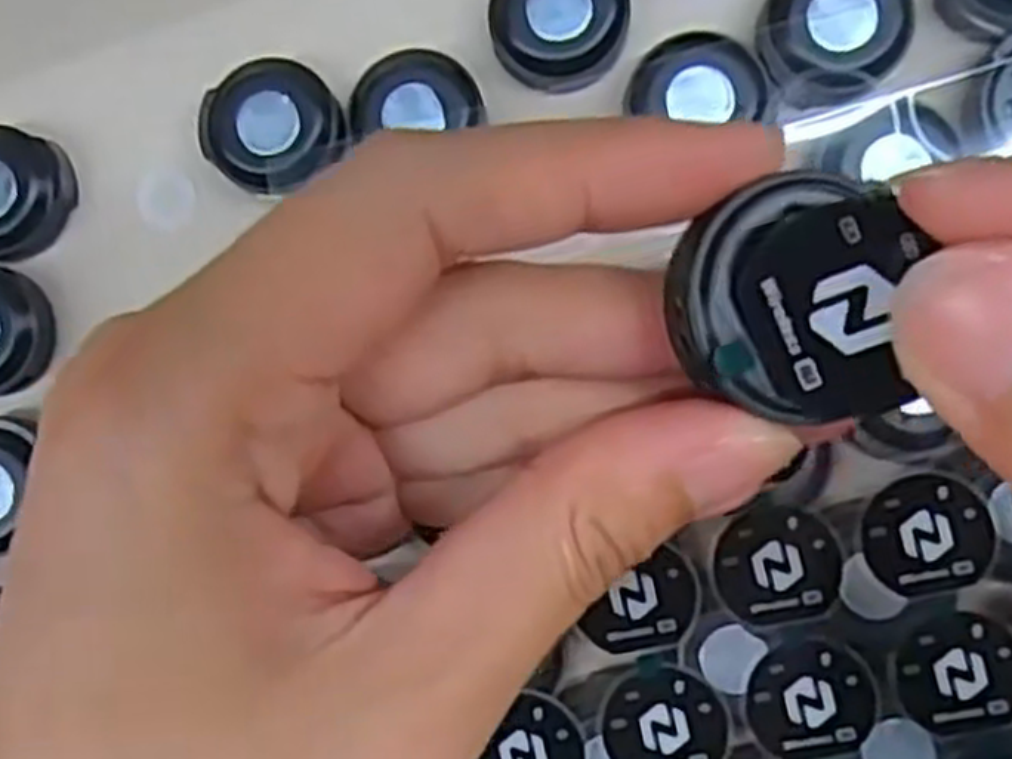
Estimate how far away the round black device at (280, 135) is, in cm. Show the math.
Edges: (198, 126), (345, 126)
Actual size ≈ 3.2 cm
Size in pixels = 345 - 198 = 147 px
Focal length ≈ 1100 px
Distance = focal length × actual size / size in pixels = 1100 × 3.2 / 147 = 23.9 cm
